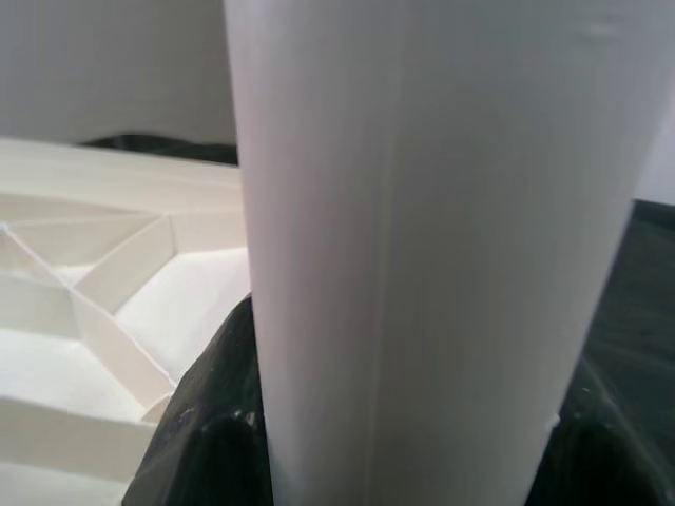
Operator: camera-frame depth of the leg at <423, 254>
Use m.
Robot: Maybe 0.051 meters.
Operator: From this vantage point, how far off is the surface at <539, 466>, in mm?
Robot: Close to 61 millimeters.
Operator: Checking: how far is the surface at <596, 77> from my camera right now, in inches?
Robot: The depth is 1.7 inches.
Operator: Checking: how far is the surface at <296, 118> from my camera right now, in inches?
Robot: It's about 1.9 inches away.
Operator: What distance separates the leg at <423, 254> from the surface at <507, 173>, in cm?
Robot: Estimated: 1.3 centimeters.
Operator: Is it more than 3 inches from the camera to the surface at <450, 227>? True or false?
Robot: False.
